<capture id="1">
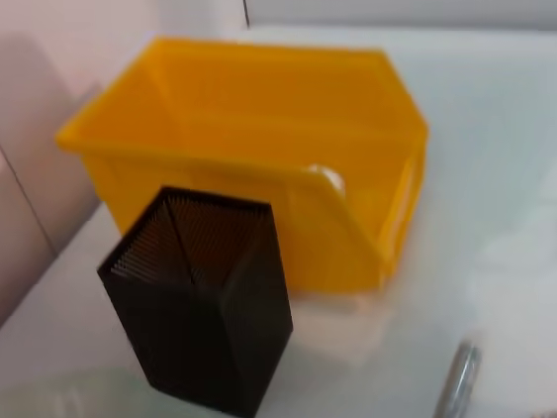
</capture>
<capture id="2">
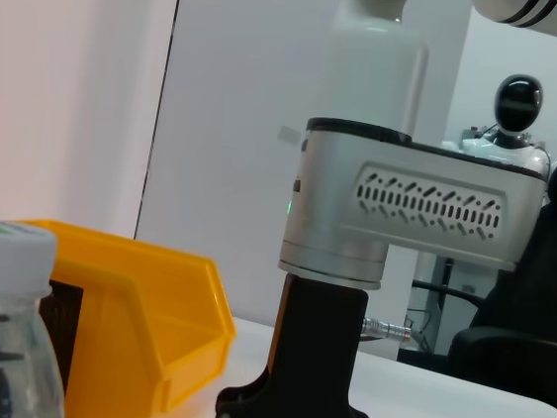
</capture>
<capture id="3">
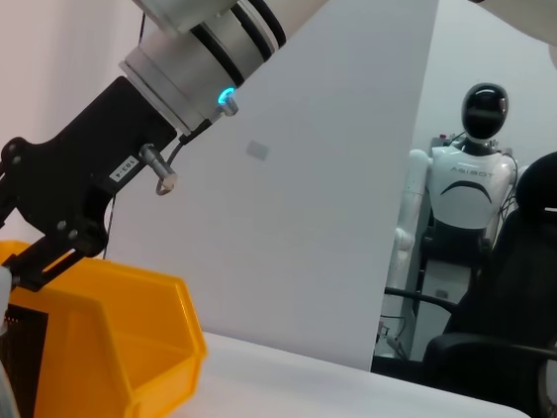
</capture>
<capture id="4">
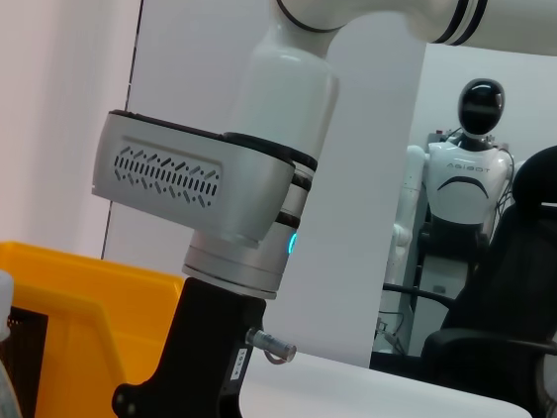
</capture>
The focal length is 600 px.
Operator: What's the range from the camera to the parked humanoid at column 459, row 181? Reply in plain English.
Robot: From where the picture was taken, the parked humanoid at column 459, row 181 is about 217.9 centimetres away.
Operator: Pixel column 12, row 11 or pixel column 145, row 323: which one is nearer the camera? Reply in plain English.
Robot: Of the two, pixel column 12, row 11 and pixel column 145, row 323, the one nearest the camera is pixel column 145, row 323.
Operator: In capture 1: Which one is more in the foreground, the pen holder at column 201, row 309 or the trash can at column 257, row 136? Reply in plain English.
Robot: The pen holder at column 201, row 309 and the trash can at column 257, row 136 differ in depth, and the closer of them is the pen holder.
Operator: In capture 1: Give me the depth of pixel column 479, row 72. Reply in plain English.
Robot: The camera sees pixel column 479, row 72 at a depth of 60.4 centimetres.
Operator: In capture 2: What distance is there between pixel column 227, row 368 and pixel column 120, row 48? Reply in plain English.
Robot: The real-world distance between pixel column 227, row 368 and pixel column 120, row 48 is approximately 41.6 centimetres.
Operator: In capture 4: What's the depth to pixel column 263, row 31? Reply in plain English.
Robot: The camera depth at pixel column 263, row 31 is 81.4 centimetres.
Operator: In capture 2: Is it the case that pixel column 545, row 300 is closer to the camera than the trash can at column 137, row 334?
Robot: no
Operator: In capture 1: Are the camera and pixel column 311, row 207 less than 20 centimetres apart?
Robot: no
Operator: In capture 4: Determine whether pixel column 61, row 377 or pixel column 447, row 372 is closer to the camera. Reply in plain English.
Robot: Pixel column 61, row 377 and pixel column 447, row 372 differ in depth, and the closer of them is pixel column 61, row 377.
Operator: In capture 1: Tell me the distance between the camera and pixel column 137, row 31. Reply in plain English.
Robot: The camera is separated from pixel column 137, row 31 by 56.4 centimetres.
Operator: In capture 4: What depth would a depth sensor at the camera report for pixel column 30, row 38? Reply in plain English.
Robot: Pixel column 30, row 38 sits 65.9 centimetres from the camera.
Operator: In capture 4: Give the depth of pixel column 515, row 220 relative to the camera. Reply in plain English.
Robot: The range from the camera to pixel column 515, row 220 is 186.2 centimetres.
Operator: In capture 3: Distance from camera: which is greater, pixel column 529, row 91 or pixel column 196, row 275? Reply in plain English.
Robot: Between pixel column 196, row 275 and pixel column 529, row 91, the one that lies farther from the camera is pixel column 529, row 91.
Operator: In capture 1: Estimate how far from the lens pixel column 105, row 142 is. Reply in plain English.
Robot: From the lens, pixel column 105, row 142 is about 37.7 centimetres away.
